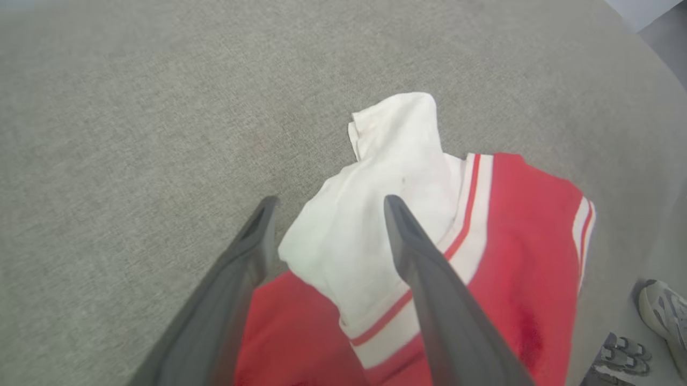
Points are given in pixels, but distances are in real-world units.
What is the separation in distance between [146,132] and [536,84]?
316mm

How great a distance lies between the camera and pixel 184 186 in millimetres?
149

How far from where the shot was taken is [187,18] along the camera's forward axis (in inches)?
7.73

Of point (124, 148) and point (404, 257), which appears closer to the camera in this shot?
point (404, 257)

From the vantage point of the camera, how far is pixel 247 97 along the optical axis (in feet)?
0.577

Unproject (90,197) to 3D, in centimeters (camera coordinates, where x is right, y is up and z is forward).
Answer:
(-13.8, -0.7, 13.9)

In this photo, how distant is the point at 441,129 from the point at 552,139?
0.109 meters

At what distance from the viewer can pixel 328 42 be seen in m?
0.205

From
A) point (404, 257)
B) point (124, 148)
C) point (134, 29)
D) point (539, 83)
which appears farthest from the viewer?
point (539, 83)

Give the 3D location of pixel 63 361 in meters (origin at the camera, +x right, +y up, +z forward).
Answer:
(-0.132, -0.084, 0.113)

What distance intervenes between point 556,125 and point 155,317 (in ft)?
1.055

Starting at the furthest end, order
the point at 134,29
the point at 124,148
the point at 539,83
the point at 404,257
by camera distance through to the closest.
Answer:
the point at 539,83 → the point at 134,29 → the point at 124,148 → the point at 404,257

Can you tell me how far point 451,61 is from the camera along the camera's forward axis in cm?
22.1

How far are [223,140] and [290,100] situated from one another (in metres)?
0.052

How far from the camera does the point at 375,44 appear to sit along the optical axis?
213 mm

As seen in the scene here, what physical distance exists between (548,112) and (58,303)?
0.363 metres

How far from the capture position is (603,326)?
18.2cm

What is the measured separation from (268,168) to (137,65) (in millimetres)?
120

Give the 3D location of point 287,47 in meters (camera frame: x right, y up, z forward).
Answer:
(-0.041, 0.104, 0.197)

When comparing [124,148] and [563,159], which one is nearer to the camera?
[124,148]

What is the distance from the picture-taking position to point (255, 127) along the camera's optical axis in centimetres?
16.9

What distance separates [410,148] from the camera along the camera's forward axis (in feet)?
0.475

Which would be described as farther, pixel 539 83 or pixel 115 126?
pixel 539 83
